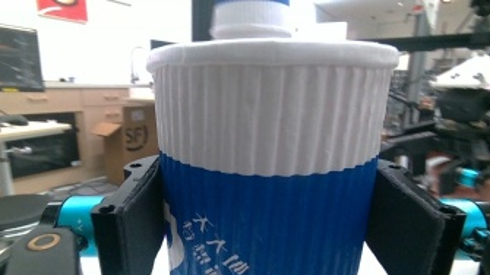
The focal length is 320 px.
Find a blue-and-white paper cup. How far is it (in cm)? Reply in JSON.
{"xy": [269, 104], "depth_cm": 6.2}
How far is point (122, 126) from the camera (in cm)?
247.1
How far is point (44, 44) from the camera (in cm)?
257.2
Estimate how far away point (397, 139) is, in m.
0.353
